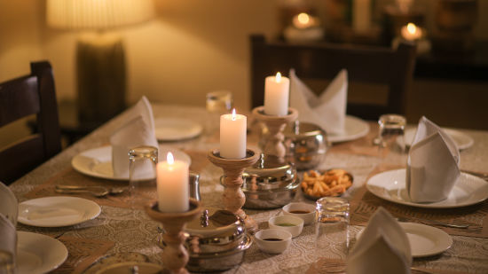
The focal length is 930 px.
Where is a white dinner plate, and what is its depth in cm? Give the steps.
Pixel: (104, 161)
Endpoints: (71, 165), (187, 154)
Apparent span = √((187 - 71)² + (165 - 154)²) = 117 px
Real span ≈ 28.7 cm
Depth = focal length · real span / apparent span = 930 · 28.7 / 117 = 228.1 cm
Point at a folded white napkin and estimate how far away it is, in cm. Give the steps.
Pixel: (431, 164)
Endpoints: (429, 201), (434, 123)
Apparent span = √((434 - 429)² + (201 - 123)²) = 78 px
Real span ≈ 17.1 cm
Depth = focal length · real span / apparent span = 930 · 17.1 / 78 = 203.9 cm
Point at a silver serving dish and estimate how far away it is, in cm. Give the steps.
Pixel: (216, 241)
Endpoints: (186, 264), (243, 223)
Apparent span = √((243 - 186)² + (264 - 223)²) = 70 px
Real span ≈ 13.2 cm
Depth = focal length · real span / apparent span = 930 · 13.2 / 70 = 175.4 cm
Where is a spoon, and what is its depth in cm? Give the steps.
Pixel: (89, 190)
Endpoints: (56, 188), (123, 191)
Apparent span = √((123 - 56)² + (191 - 188)²) = 67 px
Real span ≈ 15.3 cm
Depth = focal length · real span / apparent span = 930 · 15.3 / 67 = 212.4 cm
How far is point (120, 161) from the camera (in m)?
2.171
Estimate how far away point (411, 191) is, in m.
2.054
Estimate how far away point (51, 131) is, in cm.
248.9
